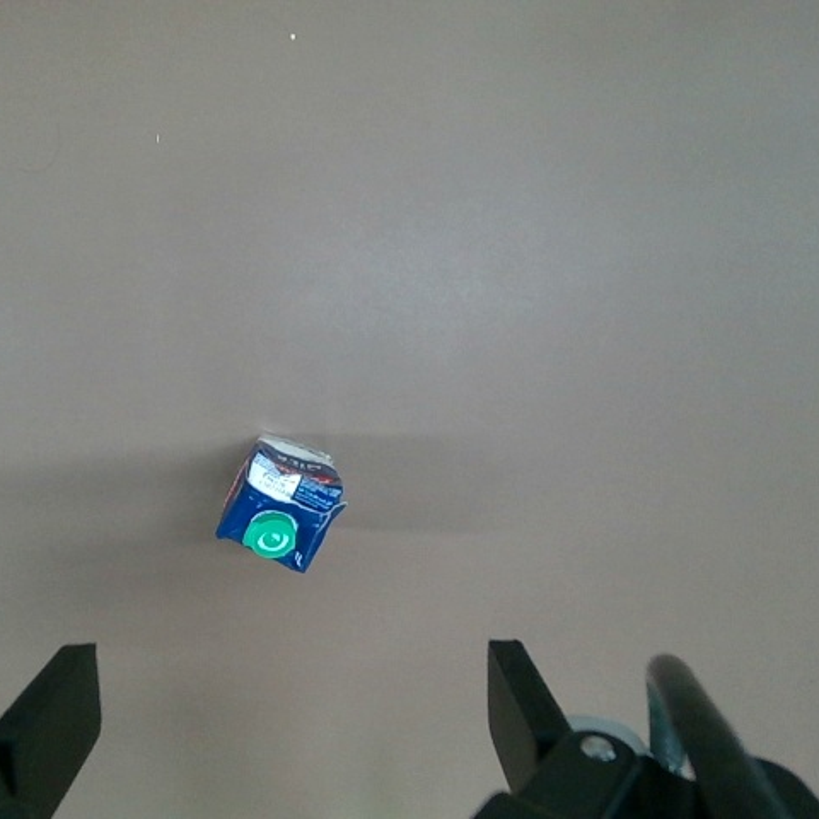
Give the straight-line distance between the milk at pixel (282, 505) and the tool tip. Reply in plain English. Looks like 28.2 cm.
